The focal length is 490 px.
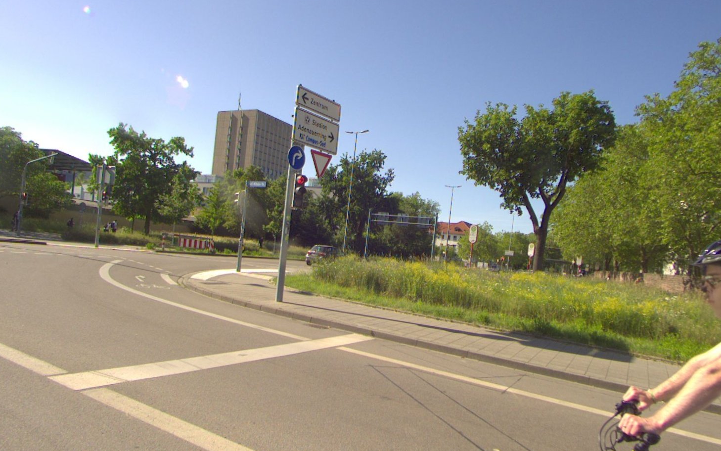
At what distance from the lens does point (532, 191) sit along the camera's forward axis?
25.4 meters

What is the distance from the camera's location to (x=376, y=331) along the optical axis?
9.77 meters

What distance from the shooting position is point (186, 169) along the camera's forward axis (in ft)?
176

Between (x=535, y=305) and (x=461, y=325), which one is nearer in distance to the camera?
(x=461, y=325)

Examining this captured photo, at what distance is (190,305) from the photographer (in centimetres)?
1082

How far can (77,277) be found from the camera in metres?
12.9

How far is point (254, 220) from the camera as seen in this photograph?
6826cm

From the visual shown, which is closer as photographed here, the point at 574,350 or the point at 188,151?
the point at 574,350

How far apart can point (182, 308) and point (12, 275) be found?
4.97 metres

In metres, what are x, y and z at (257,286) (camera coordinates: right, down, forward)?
(-3.27, 1.86, 15.32)

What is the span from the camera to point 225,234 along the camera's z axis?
7471 cm

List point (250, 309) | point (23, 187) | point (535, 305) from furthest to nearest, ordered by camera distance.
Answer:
point (23, 187)
point (535, 305)
point (250, 309)

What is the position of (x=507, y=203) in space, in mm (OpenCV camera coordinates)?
(7637, -1052, 25736)

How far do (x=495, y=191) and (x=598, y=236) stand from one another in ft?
100

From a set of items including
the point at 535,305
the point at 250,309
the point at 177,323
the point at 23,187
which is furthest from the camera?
the point at 23,187

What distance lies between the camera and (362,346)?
28.1ft

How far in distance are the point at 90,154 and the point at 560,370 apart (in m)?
53.7

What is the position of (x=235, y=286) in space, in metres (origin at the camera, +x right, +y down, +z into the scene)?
(-3.82, 1.79, 14.72)

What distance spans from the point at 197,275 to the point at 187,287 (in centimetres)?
303

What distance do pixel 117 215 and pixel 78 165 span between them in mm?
28083

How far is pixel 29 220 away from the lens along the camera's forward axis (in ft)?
142

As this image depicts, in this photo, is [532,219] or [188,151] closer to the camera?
[532,219]

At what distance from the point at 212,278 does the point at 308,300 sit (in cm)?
506
